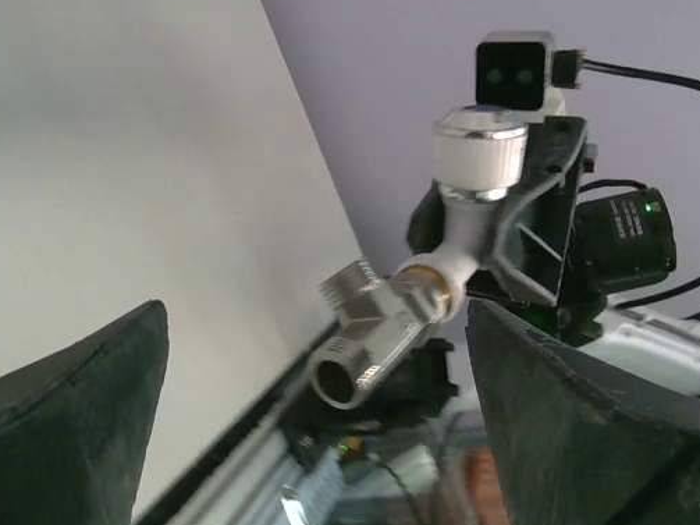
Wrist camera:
depth to pixel [365, 350]	17 centimeters
pixel [68, 443] depth (from camera)	9 centimeters
point-to-point distance pixel [78, 70]–pixel [68, 443]	44 centimeters
pixel [631, 270] depth	35 centimeters
camera range to pixel [89, 63]	45 centimeters
farther target (pixel [78, 70], pixel [356, 361])	pixel [78, 70]
pixel [665, 457] camera depth	7 centimeters
